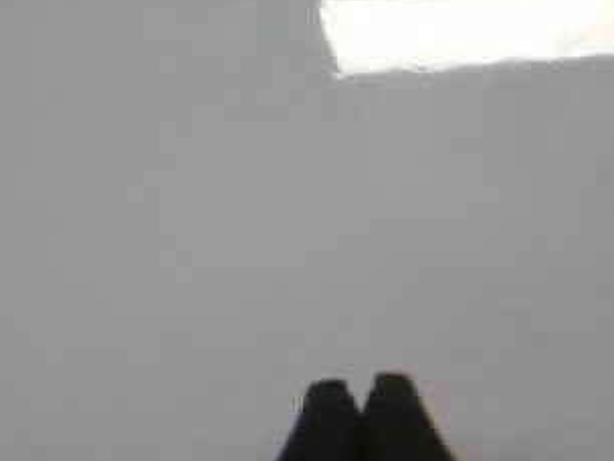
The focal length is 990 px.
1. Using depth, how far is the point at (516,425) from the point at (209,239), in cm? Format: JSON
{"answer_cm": 10.6}
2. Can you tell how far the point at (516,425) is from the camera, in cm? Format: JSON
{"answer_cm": 27.1}
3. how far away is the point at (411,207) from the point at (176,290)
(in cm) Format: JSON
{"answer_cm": 7.5}
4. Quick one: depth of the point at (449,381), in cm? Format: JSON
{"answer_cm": 27.8}
